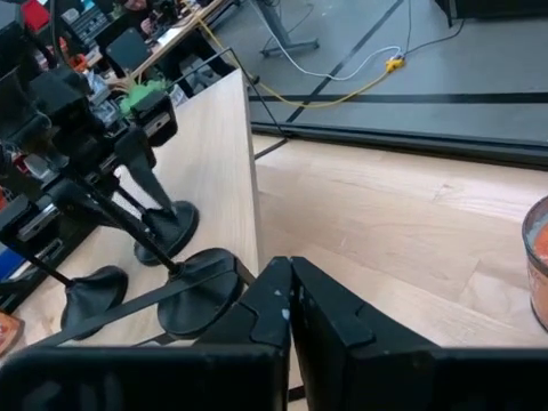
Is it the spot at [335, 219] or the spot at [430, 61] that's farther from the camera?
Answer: The spot at [430, 61] is further away.
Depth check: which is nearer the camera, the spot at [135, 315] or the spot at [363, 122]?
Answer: The spot at [135, 315] is the nearer one.
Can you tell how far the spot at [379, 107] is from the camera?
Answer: Looks like 6.8 feet.
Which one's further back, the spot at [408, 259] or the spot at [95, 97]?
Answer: The spot at [95, 97] is more distant.
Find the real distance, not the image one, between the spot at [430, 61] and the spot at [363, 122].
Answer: 1.8 feet or so.
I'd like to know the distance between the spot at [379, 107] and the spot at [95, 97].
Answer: Roughly 5.5 feet in a straight line.
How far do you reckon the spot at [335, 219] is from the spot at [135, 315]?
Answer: ~0.8 feet
